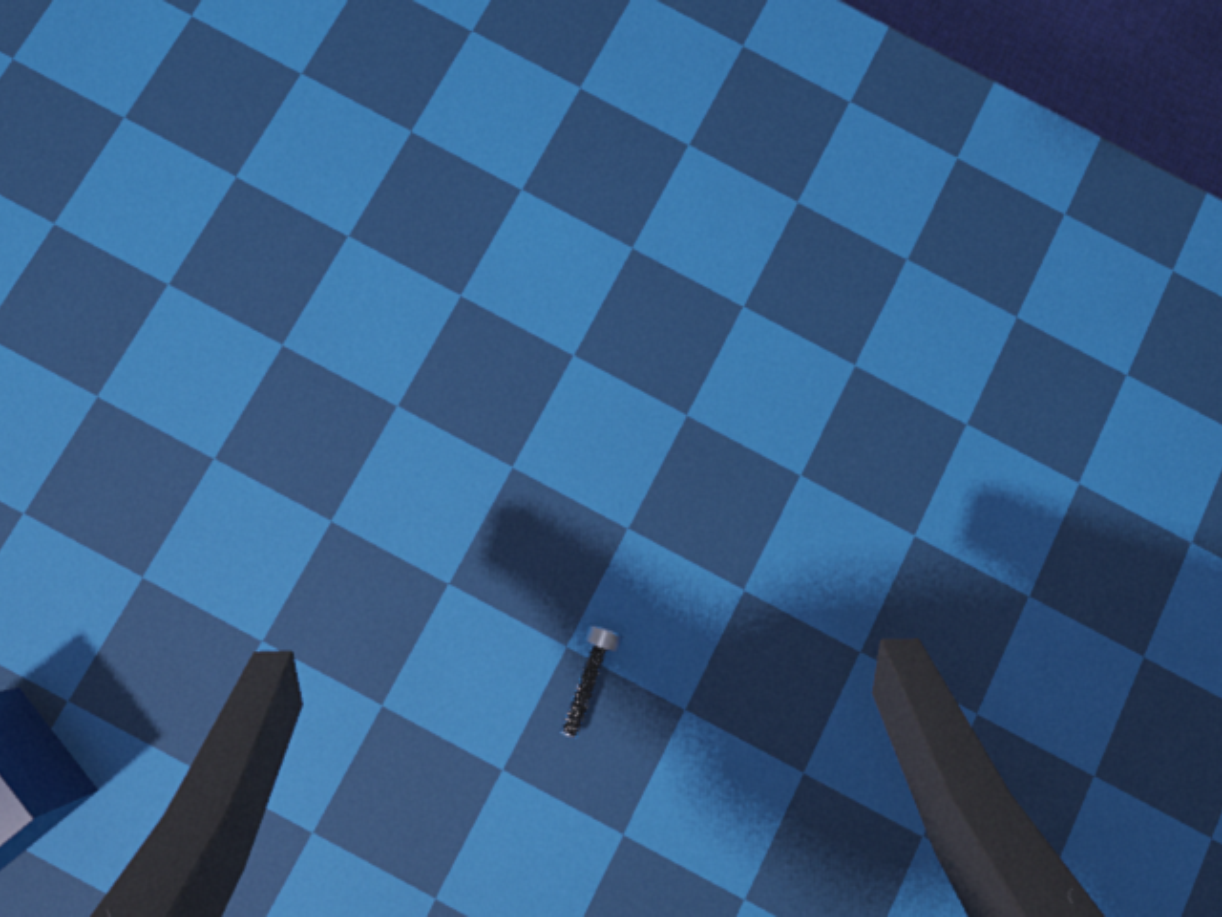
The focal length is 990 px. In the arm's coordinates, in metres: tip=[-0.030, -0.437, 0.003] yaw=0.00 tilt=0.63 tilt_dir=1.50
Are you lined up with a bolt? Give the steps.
Bolt: at (590, 675)
Spot straight below the gripper: (573, 653)
Gap right in the image ≈ 0.004 m
Gap up in the image ≈ -0.004 m
Image right, in the arm's axes = (cos(yaw), sin(yaw)) = (cos(0.00), sin(0.00)) = (1.000, 0.000)
Image up, in the arm's axes = (-sin(yaw), cos(yaw)) = (0.000, 1.000)
Move = gap right * image right + gap up * image up = 0.004 * (1.000, 0.000) + (-0.004) * (0.000, 1.000) = (0.004, -0.004) m
Goal = tip + move = (-0.030, -0.437) + (0.004, -0.004) = (-0.026, -0.441) m
Distance to move = sqrt(0.004^2 + (-0.004)^2) = 0.006 m
Lined up (within 0.02 m)? 0.006 < 0.02, so yes
